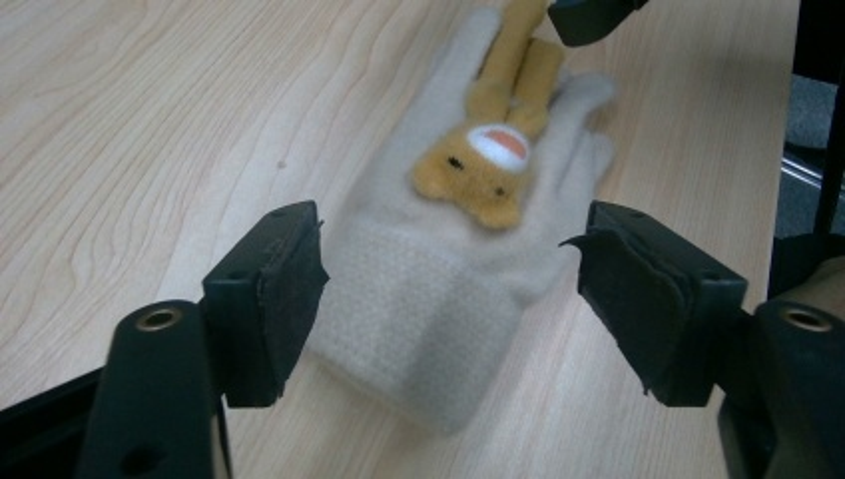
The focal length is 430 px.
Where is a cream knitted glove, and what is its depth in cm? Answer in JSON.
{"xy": [435, 284], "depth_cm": 14.5}
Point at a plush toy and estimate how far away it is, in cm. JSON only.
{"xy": [471, 172], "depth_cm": 14.8}
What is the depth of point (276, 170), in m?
0.203
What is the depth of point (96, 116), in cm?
20.4
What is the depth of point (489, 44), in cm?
20.4
